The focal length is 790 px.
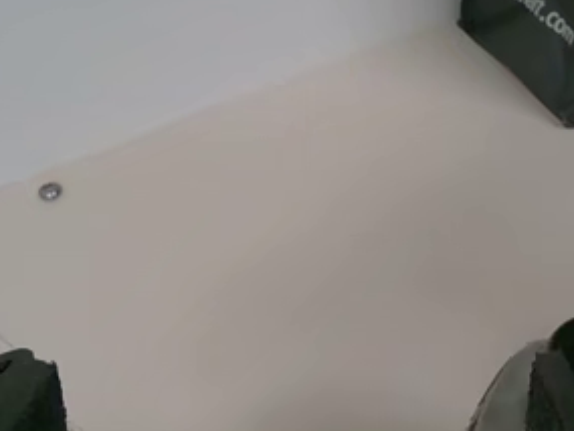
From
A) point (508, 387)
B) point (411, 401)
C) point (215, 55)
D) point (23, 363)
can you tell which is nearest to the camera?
point (23, 363)

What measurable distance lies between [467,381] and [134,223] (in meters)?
0.22

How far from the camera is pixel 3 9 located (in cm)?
44.2

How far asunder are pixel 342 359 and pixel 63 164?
0.23 m

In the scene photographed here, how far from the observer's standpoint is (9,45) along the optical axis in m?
0.46

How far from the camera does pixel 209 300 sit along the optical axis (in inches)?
17.63

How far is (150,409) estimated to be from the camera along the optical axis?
1.330 feet

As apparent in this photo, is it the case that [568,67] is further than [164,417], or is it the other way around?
[568,67]

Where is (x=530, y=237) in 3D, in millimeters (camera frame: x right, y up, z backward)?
(145, -13, -462)

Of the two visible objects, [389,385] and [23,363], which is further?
[389,385]

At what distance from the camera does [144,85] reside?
1.688ft

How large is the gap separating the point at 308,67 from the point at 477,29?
127 millimetres

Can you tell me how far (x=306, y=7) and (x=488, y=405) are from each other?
343 mm

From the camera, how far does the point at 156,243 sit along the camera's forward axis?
47.8cm

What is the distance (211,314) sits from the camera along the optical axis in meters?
0.44

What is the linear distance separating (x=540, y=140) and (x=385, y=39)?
0.458 ft

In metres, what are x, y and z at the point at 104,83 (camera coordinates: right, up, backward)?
(-0.110, 0.078, -0.501)

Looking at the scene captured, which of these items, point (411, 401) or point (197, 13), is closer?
point (411, 401)

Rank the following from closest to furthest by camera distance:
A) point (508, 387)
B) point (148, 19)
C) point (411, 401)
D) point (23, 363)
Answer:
point (23, 363)
point (508, 387)
point (411, 401)
point (148, 19)

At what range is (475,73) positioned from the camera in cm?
55.8

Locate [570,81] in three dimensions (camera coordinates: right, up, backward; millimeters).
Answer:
(183, 85, -504)

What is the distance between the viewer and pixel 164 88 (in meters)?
0.52

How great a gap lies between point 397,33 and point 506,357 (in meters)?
0.27
